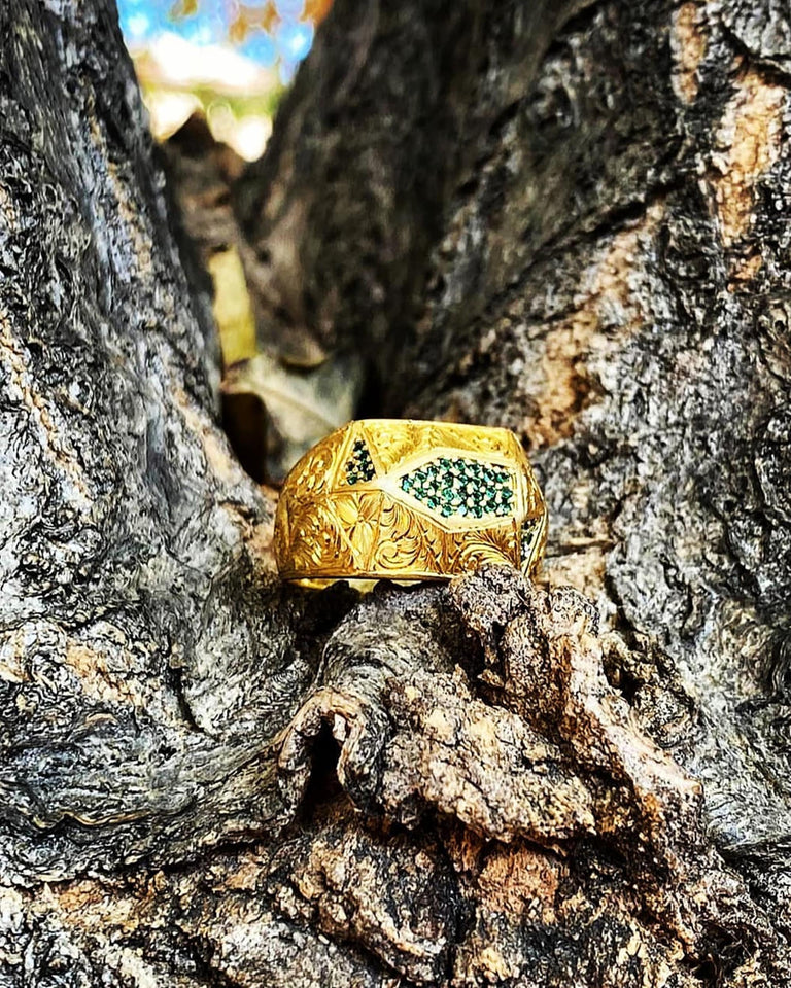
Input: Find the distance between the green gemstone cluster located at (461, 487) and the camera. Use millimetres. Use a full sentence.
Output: The green gemstone cluster located at (461, 487) is at a depth of 127mm.
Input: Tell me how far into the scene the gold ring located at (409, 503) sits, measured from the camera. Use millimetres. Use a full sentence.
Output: The gold ring located at (409, 503) is at a depth of 124mm.
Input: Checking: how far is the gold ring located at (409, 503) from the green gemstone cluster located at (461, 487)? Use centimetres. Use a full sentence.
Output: The straight-line distance between the gold ring located at (409, 503) and the green gemstone cluster located at (461, 487) is 0.5cm.
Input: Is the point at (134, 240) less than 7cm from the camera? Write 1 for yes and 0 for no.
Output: 0
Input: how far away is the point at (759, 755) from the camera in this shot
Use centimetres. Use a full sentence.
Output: The distance between the lens and the point at (759, 755) is 12.2cm.
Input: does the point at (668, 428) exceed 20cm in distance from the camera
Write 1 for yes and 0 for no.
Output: 0
